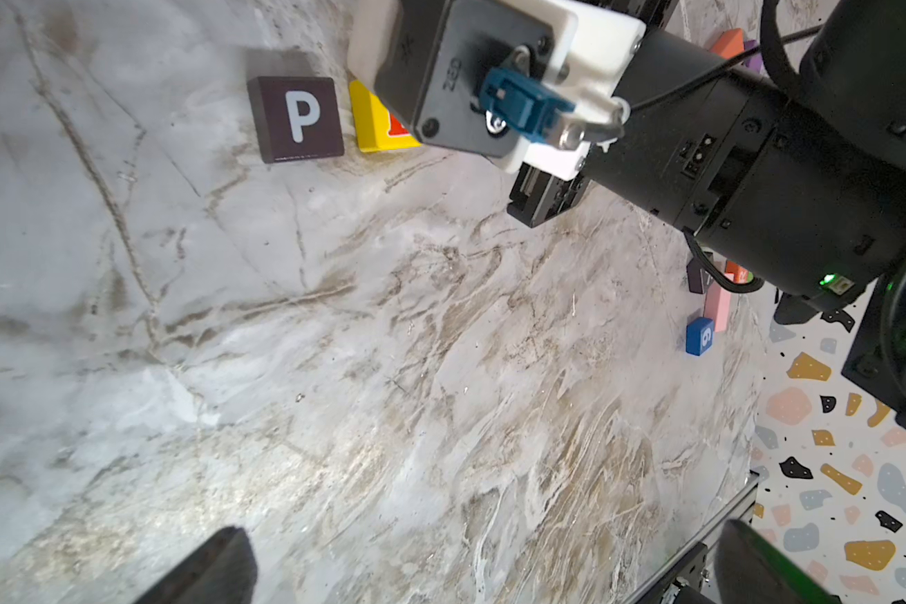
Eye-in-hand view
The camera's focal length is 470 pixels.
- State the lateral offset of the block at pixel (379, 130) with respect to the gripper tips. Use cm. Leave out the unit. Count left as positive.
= 4.6
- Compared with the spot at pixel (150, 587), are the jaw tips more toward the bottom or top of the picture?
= top
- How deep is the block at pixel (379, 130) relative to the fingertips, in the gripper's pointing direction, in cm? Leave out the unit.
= 14.7
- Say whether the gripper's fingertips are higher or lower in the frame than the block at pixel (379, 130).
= lower
